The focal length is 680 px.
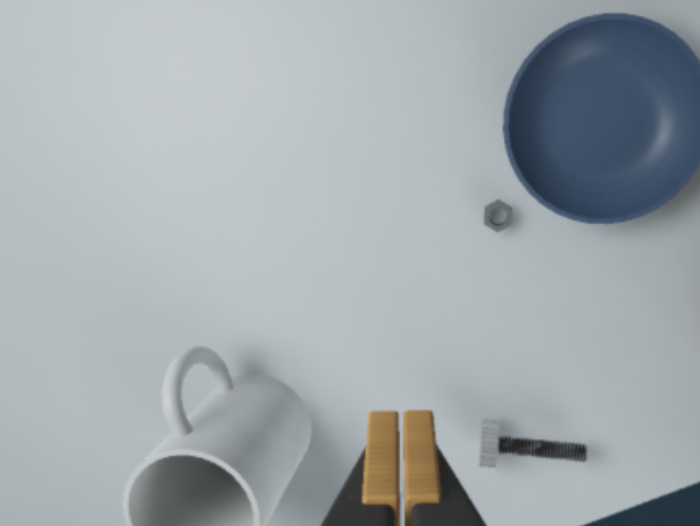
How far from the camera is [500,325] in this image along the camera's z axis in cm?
40.6

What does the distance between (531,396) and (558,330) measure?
0.150 ft

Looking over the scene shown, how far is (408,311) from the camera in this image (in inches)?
16.35

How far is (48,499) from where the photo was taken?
496 mm

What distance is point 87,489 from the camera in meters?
0.488

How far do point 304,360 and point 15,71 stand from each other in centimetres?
24.6

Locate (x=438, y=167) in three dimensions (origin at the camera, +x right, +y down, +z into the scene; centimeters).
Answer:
(5.2, -5.6, 39.4)

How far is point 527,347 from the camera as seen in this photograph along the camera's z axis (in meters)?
0.405

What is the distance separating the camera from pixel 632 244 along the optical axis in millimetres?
380

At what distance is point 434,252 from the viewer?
1.327 feet

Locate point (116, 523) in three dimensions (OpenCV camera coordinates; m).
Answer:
(-0.162, 0.183, 0.490)

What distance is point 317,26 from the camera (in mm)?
391
